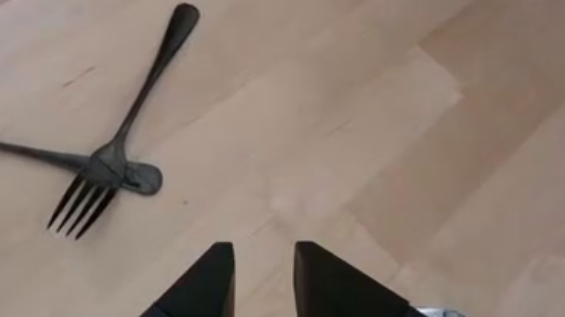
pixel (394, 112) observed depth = 32.9cm
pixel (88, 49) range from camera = 29.8cm
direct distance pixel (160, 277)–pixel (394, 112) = 18.0cm
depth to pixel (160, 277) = 25.0cm
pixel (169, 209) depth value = 26.7cm
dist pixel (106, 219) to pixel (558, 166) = 28.2cm
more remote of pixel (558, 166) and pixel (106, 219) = pixel (558, 166)
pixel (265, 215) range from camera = 27.8cm
